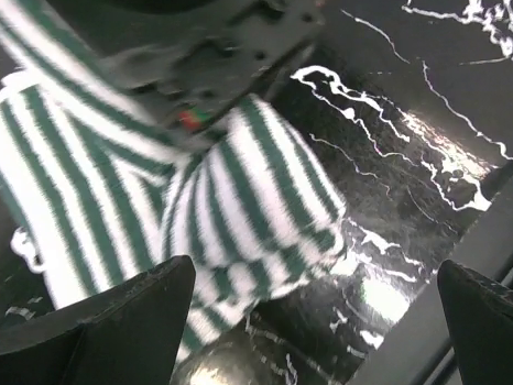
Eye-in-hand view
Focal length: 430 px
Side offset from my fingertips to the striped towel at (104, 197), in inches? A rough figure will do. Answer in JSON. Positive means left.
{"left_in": 5}
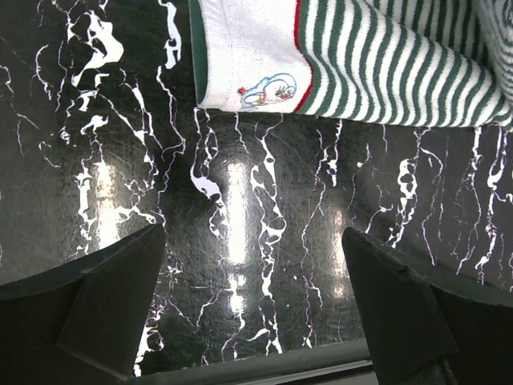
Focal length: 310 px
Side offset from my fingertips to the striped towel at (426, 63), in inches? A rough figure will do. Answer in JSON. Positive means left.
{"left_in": -5}
